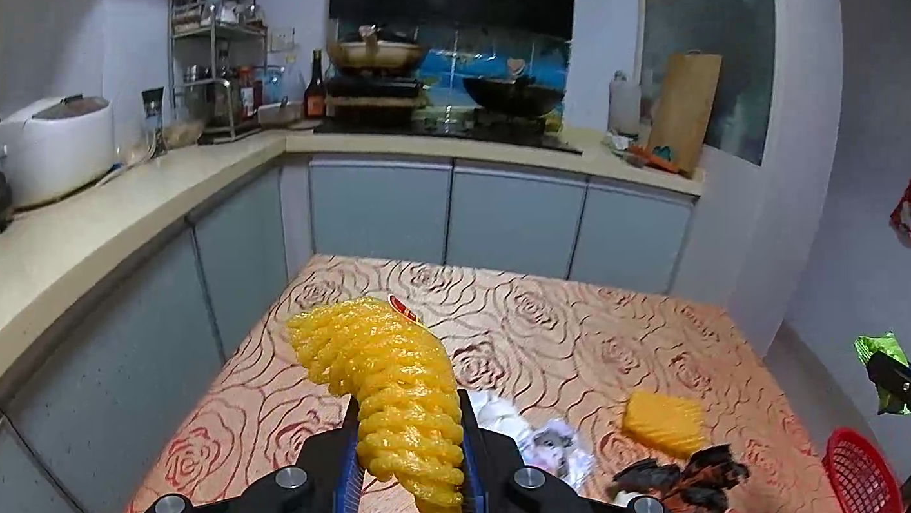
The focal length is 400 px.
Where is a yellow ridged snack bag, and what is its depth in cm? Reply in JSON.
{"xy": [360, 348], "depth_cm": 10.3}
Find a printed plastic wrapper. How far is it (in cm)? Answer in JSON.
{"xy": [554, 447], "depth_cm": 24.7}
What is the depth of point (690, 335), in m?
0.430
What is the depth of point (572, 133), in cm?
134.8
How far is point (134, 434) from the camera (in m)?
0.426
